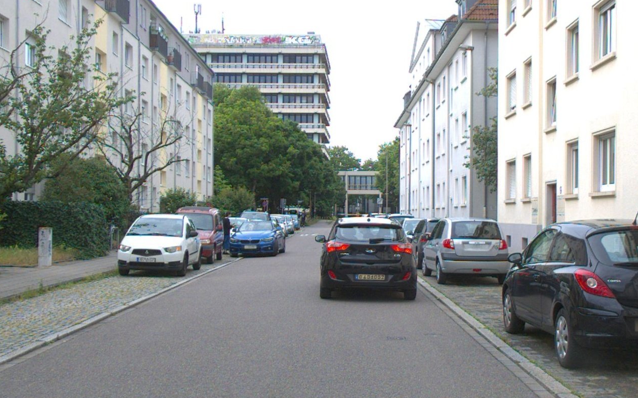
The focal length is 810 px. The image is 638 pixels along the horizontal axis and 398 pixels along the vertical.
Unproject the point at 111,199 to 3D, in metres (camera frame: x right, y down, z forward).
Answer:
(-8.93, 0.02, 35.73)

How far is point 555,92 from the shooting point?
25242mm

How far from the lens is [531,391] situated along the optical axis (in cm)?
713

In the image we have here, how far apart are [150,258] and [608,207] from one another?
1121 cm

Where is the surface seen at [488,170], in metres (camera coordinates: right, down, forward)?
(7.40, -1.18, 35.14)

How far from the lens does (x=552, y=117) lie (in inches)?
993

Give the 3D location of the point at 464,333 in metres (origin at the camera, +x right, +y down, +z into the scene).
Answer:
(1.94, 1.72, 10.76)

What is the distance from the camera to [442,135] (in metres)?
49.9

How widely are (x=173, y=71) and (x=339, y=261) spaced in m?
52.0

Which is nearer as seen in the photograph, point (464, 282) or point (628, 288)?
point (628, 288)

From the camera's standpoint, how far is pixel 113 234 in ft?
104

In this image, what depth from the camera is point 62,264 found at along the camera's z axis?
23319 millimetres

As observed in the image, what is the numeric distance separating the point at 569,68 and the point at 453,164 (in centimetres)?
2251

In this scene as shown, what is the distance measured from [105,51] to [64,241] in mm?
22987

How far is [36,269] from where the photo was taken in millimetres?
21328

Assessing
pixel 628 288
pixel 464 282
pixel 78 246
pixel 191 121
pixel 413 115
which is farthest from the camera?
pixel 191 121

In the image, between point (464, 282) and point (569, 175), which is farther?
point (569, 175)

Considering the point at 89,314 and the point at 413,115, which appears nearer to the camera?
the point at 89,314

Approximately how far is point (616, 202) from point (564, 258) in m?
11.0

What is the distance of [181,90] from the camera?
6810 cm

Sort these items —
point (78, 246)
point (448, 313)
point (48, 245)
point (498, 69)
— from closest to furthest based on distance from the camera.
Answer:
1. point (448, 313)
2. point (48, 245)
3. point (78, 246)
4. point (498, 69)

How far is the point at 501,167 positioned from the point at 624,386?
2504 cm

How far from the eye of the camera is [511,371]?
812 cm
